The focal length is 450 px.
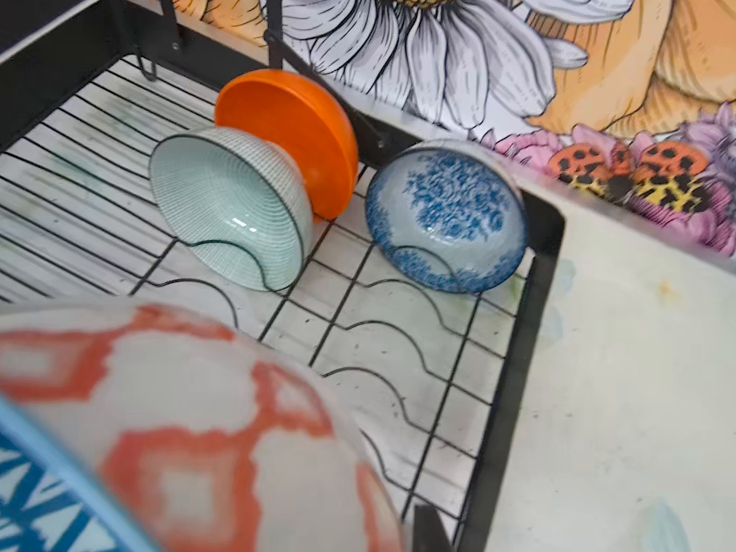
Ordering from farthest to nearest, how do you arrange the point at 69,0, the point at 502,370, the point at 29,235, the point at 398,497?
the point at 29,235 → the point at 502,370 → the point at 398,497 → the point at 69,0

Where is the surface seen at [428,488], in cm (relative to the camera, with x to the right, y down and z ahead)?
(3.8, 12.4, 27.8)

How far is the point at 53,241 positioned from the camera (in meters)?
0.34

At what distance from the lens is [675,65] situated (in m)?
0.34

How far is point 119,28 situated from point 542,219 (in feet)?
1.26

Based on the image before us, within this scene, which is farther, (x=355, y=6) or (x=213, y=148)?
(x=355, y=6)

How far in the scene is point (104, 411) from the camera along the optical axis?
0.05 metres

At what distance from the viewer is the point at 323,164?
1.068 feet

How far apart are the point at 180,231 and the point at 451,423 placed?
0.23m

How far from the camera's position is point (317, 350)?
311 mm

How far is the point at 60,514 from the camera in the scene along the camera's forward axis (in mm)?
109

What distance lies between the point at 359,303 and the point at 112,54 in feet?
0.99

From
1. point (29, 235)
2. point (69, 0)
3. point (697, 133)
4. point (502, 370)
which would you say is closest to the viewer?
point (69, 0)

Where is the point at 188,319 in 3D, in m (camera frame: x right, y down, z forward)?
(-0.028, 0.007, 0.073)

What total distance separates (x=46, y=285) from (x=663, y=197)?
1.775 ft

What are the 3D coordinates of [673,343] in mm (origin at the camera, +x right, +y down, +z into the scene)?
(264, 54, 371)

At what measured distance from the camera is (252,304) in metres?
0.33

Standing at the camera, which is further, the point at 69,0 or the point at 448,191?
the point at 448,191

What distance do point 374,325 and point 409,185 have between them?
105mm

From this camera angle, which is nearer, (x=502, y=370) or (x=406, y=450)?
(x=406, y=450)

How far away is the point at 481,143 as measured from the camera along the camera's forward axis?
481 millimetres

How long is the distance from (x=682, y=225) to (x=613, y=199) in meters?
0.07

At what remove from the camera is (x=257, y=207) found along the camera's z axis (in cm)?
32.1
